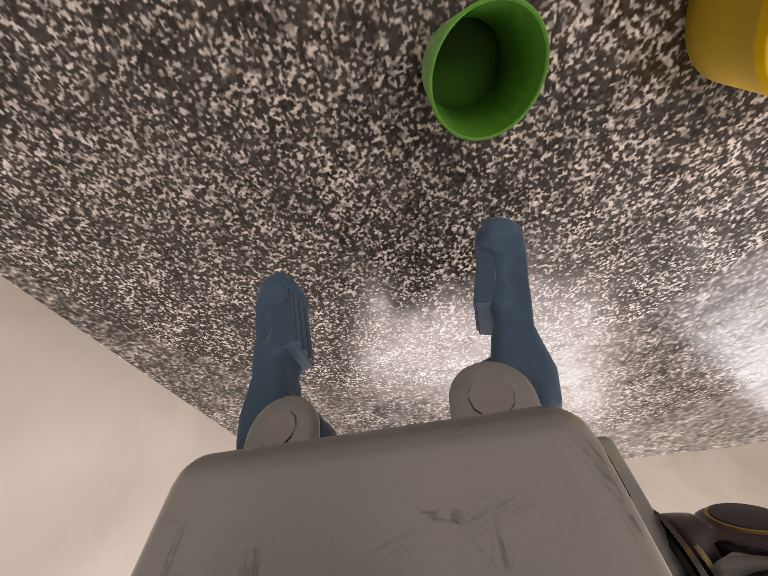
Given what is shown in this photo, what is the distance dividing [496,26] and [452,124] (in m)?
0.089

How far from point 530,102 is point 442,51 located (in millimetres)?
107

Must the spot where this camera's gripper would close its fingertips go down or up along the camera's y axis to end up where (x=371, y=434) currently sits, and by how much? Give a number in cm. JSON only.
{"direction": "down", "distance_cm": 3.3}

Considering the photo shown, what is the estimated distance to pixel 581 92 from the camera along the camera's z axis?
30.2 cm

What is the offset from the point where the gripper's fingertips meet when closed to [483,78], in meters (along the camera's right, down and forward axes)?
(0.097, -0.195, 0.163)

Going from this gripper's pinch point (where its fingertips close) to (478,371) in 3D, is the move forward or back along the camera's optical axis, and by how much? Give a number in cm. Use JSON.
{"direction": "back", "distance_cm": 5.6}

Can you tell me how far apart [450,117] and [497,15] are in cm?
7.5

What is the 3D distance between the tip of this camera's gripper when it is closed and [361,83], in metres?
0.262

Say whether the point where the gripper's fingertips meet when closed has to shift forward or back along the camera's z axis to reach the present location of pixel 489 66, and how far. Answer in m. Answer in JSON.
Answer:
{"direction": "forward", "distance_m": 0.157}

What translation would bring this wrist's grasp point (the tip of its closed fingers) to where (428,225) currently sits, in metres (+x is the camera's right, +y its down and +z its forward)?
(0.060, -0.076, 0.276)

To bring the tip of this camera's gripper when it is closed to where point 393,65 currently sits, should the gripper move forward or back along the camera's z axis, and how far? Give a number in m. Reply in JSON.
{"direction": "forward", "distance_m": 0.163}

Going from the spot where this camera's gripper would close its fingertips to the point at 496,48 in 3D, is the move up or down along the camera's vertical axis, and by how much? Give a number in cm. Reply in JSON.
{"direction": "up", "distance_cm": 21.3}

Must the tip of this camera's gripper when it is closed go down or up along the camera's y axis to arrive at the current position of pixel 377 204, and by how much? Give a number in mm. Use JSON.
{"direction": "up", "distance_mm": 99}

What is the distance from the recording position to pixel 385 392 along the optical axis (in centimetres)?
67.7

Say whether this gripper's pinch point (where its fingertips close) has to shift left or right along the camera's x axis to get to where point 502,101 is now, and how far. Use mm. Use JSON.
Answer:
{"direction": "right", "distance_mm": 106}

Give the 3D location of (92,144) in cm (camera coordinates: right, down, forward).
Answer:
(-32.6, -16.0, 32.8)

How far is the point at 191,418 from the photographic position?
98.5cm

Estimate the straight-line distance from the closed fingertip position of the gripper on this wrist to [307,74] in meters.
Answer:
0.272

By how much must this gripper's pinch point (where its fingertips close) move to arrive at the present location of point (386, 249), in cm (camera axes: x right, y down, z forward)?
(0.3, -4.7, 30.1)

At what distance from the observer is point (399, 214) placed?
0.388 meters
